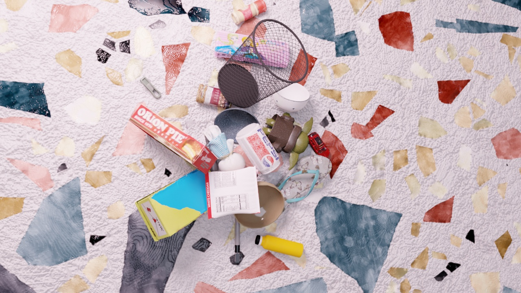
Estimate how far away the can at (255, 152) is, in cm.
106.8
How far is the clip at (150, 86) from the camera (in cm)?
110.1
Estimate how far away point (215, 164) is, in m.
1.102
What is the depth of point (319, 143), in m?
1.156
